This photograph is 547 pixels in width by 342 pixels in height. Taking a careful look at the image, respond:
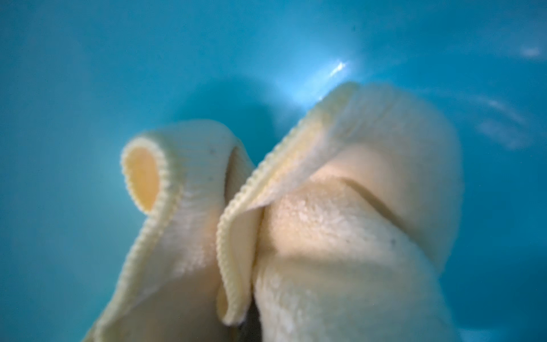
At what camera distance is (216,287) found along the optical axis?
74 millimetres

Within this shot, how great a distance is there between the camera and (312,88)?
0.079m

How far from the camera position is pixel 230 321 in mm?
70

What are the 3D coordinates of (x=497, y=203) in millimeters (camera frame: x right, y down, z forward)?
(93, 13, 80)

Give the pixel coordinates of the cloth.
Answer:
(326, 237)

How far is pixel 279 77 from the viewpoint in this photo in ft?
0.260

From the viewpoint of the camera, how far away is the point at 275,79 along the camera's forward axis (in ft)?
0.261

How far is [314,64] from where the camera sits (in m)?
0.078

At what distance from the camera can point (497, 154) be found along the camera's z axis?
77 millimetres

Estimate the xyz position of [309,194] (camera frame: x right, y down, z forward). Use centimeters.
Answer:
(1.3, 0.9, 7.2)

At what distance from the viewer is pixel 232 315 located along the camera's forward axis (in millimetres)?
69
